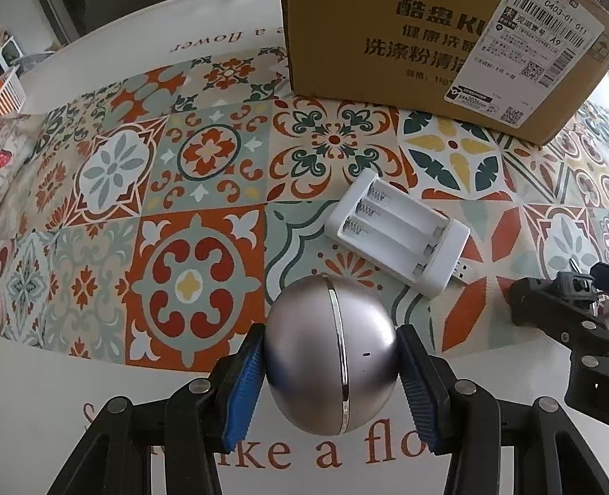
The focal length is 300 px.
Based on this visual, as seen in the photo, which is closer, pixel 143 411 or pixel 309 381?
pixel 143 411

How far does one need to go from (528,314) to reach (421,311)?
67mm

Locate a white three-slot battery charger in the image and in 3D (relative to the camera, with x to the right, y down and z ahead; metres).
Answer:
(398,233), at (0.054, -0.008, 0.164)

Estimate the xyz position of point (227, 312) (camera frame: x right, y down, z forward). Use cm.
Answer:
(-4.5, 3.7, 16.1)

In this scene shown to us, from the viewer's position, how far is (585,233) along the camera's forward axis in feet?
0.544

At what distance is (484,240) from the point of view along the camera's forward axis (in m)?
0.169

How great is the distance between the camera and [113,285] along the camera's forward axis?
0.171 m

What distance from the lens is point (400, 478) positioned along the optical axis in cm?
12.0

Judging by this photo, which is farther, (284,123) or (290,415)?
(284,123)

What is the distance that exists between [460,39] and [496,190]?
11.3cm

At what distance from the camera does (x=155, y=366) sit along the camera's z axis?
151 millimetres

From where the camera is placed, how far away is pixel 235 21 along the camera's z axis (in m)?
0.292

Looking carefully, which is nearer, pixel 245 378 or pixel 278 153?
pixel 245 378

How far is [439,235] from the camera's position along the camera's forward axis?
162 millimetres

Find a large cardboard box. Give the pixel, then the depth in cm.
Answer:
(431,27), 13.3 cm

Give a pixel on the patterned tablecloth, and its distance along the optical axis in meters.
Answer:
(192, 171), 0.199 meters

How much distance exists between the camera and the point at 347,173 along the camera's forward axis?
7.53 inches

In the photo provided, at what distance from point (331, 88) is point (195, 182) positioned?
0.123 metres

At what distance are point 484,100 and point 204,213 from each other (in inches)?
8.69

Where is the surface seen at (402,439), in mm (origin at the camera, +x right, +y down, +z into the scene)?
(51, 105, 130)
